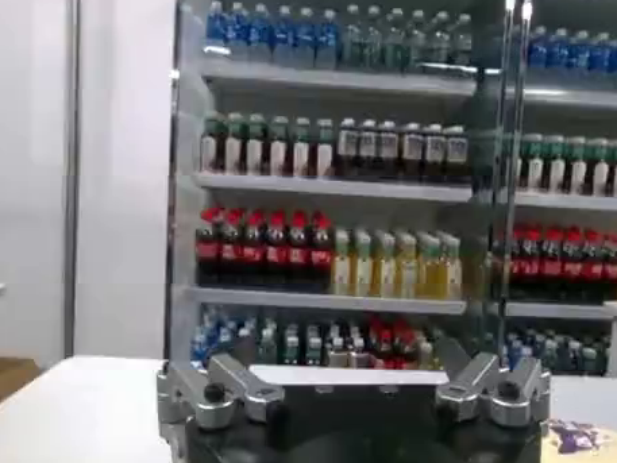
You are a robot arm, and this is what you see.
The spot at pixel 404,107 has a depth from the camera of 1.60 m.
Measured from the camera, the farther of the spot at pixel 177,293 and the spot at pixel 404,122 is the spot at pixel 404,122.
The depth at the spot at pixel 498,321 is 1.27 m.
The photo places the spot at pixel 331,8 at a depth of 1.57 m.
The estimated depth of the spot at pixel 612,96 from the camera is 1.44 m.
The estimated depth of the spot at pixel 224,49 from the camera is 1.43 m.
